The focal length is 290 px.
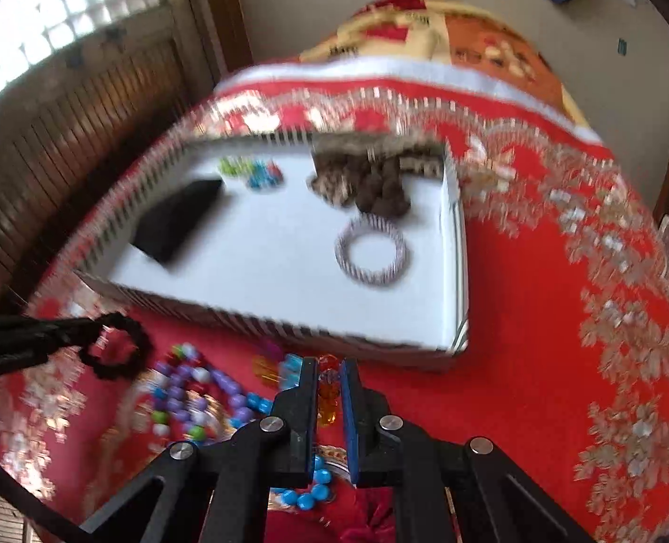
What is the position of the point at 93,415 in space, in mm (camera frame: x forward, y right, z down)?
(150, -192, 111)

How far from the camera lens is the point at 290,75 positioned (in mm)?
404

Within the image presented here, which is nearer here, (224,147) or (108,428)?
(108,428)

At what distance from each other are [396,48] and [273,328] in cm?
47.8

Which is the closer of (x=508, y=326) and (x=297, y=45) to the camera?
(x=508, y=326)

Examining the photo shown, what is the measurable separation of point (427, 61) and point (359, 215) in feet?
1.05

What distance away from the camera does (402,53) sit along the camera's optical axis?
0.36 m

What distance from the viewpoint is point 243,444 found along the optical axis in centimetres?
6.0

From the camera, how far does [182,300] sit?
0.16m

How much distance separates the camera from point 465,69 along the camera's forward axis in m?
0.33

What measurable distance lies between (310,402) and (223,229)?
210 millimetres

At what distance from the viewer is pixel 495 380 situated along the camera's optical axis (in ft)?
0.51

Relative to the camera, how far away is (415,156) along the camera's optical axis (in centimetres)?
26.6

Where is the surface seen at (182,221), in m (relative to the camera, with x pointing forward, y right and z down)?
(0.240, -0.139, -0.048)

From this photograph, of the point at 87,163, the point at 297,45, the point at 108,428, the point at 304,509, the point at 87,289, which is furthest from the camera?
the point at 297,45

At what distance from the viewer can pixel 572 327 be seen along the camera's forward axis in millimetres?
168

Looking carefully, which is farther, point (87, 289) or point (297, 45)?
point (297, 45)

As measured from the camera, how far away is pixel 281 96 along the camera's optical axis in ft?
1.27

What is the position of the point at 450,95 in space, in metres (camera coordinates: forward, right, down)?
(0.333, 0.164, -0.251)

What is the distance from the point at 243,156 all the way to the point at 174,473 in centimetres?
34.5

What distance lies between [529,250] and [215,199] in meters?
0.31

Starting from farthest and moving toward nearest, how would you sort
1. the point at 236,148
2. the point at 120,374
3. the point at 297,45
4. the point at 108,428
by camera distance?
the point at 297,45 > the point at 236,148 > the point at 120,374 > the point at 108,428

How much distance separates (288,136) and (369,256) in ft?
0.59
